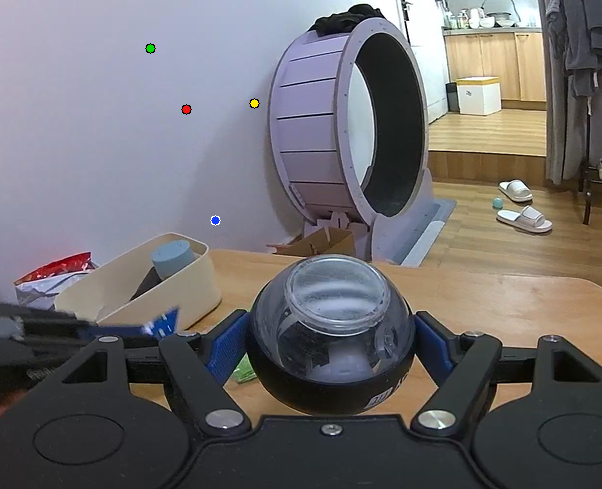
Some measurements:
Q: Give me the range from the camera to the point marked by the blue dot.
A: about 119.2 centimeters
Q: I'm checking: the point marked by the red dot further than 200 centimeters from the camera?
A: no
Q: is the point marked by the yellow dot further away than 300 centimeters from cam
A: no
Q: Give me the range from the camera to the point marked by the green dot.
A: about 87.4 centimeters
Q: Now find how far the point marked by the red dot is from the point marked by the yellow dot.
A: about 29.4 centimeters
